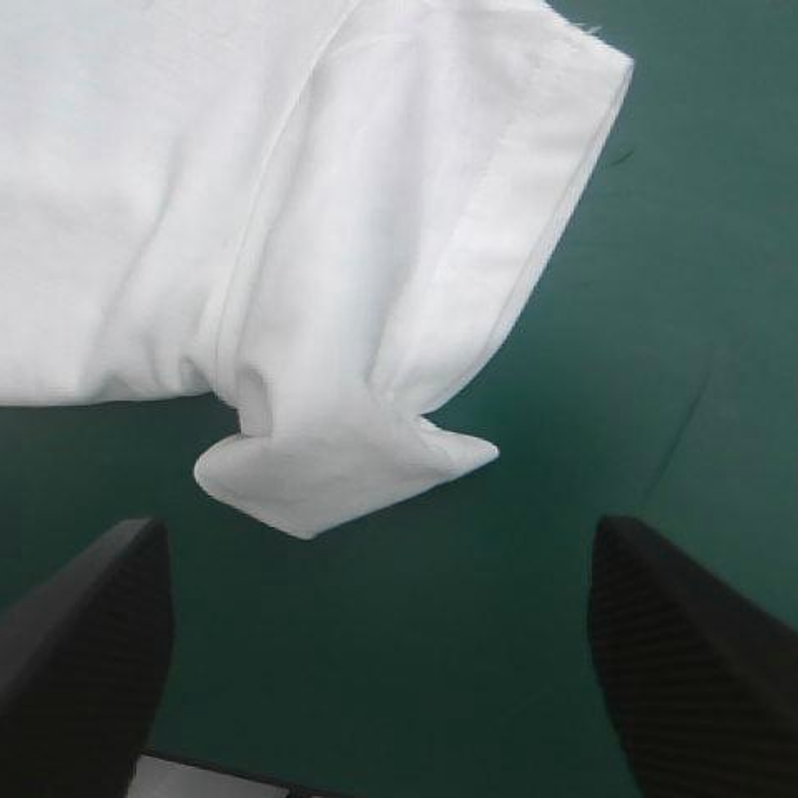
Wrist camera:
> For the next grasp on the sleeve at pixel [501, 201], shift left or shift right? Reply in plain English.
I'd say right.
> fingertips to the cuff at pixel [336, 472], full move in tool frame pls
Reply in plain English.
The hand-frame displacement from the fingertips to the cuff at pixel [336, 472] is 1.0 cm to the left, 3.3 cm down and 9.2 cm forward.
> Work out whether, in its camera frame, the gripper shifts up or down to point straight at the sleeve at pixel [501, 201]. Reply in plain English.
Should be up.
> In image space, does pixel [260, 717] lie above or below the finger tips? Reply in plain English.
Pixel [260, 717] appears below the finger tips in the photo.
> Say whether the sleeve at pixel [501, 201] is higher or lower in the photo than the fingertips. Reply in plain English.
In the photo, the sleeve at pixel [501, 201] appears higher than the fingertips.
